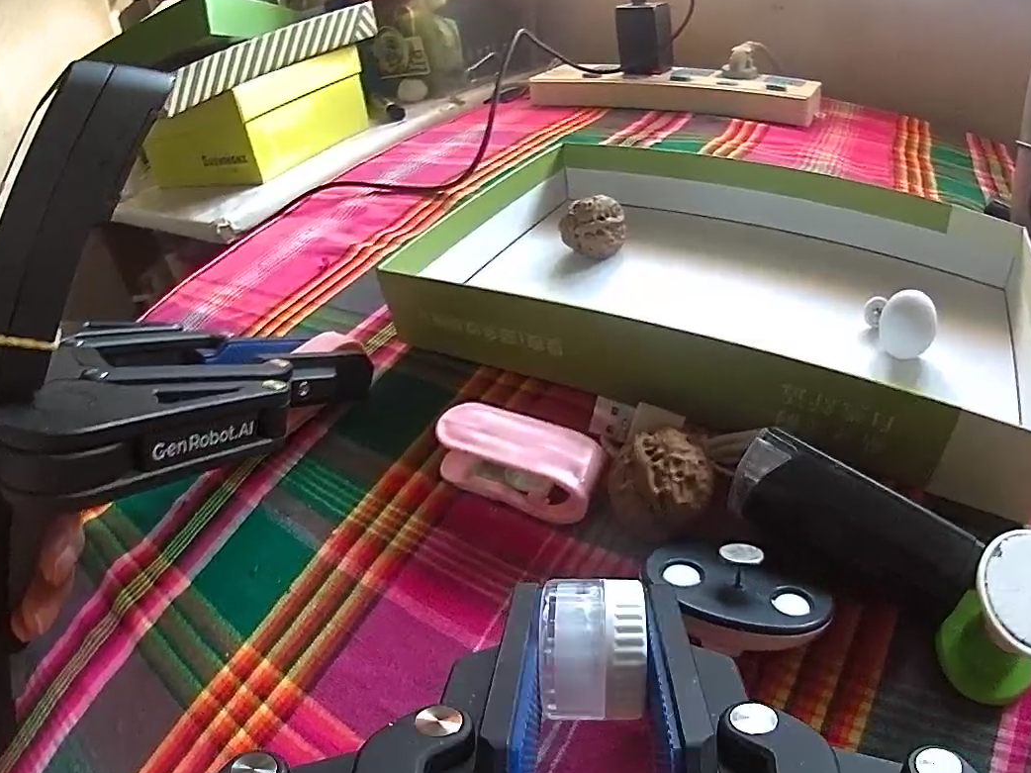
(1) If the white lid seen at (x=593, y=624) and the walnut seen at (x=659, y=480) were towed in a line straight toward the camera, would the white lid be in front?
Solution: yes
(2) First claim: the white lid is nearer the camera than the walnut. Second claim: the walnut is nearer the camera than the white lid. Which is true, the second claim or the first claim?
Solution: the first claim
